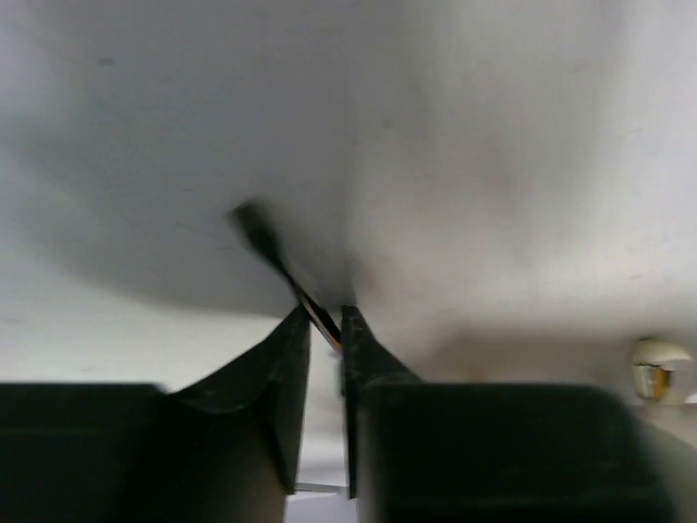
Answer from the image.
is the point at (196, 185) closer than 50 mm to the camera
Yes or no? No
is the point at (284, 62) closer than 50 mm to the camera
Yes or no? No
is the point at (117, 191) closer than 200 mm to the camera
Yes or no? Yes
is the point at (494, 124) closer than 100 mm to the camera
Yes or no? Yes
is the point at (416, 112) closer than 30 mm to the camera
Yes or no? No
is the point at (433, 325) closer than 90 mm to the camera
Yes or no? No
